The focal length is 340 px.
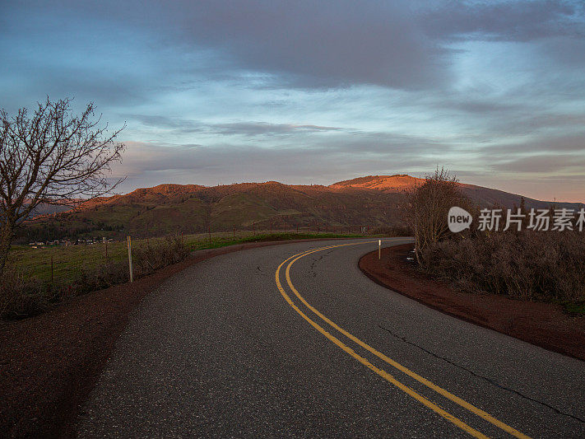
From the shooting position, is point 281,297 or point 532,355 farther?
point 281,297

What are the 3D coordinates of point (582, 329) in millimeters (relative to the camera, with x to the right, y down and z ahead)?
(5323, 2010, 6022)

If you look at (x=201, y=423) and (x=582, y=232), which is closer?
(x=201, y=423)

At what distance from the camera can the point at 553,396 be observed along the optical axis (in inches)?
147

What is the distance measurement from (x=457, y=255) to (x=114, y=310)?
10196 mm

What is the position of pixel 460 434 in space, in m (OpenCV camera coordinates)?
(1.57, 2.01, 3.10)

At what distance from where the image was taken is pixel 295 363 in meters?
4.75

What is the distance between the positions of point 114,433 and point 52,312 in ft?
19.1

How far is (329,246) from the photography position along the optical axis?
24.0m

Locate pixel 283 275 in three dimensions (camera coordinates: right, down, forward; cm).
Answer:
(-31, 204, 1220)

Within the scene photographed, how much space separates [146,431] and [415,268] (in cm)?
1319

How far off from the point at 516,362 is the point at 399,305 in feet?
11.2

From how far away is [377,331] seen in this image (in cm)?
610

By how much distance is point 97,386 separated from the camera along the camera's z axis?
4.18m

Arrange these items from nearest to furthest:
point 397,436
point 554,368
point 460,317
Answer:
point 397,436
point 554,368
point 460,317

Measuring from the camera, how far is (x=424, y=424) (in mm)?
3259

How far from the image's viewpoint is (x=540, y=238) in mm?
10235

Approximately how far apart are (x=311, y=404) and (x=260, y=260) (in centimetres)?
1261

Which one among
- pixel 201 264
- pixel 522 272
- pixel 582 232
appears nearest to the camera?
pixel 522 272

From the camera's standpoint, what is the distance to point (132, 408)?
3.68m

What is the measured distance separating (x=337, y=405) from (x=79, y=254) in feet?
108

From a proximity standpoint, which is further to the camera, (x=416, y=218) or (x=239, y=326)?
(x=416, y=218)

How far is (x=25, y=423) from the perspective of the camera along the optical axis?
3364 millimetres
